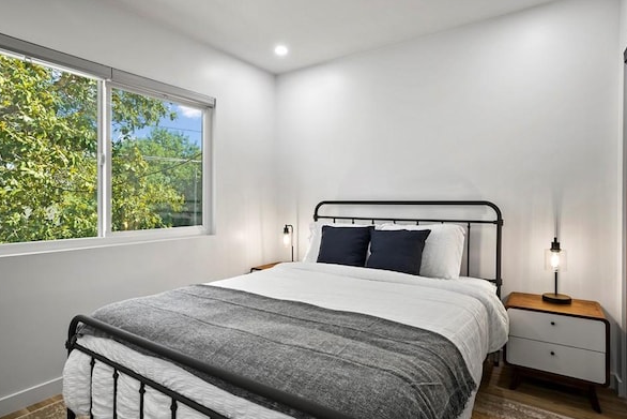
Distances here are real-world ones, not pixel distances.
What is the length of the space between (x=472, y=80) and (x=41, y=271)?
11.2 ft

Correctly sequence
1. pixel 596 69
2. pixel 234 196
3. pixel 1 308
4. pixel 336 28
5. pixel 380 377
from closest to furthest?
pixel 380 377 → pixel 1 308 → pixel 596 69 → pixel 336 28 → pixel 234 196

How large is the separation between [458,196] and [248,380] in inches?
97.6

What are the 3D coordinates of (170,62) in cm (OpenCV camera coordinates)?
(-121, -124, 310)

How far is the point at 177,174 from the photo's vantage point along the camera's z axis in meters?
3.33

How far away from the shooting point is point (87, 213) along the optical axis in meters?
2.66

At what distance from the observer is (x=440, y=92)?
3176 millimetres

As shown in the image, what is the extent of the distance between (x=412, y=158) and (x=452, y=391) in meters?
2.28

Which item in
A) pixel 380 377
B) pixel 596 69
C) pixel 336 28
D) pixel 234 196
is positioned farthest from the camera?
pixel 234 196

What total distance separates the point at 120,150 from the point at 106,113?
29 centimetres

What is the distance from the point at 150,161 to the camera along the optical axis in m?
3.11

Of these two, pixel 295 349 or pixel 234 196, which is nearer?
pixel 295 349

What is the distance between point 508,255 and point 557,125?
1.01 metres

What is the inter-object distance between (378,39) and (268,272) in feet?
7.43

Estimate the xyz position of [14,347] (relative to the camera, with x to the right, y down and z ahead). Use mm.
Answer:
(-1815, 838, 2213)

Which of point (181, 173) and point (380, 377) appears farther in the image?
point (181, 173)

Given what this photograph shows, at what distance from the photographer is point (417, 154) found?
3.27 m

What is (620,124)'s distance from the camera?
97.5 inches

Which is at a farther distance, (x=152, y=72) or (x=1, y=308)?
(x=152, y=72)

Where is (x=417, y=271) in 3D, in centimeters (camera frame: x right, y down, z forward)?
(76, 45, 268)

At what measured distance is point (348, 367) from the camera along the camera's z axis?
4.00 ft

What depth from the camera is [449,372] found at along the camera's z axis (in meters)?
1.40

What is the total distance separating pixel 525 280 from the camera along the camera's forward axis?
2.80 meters
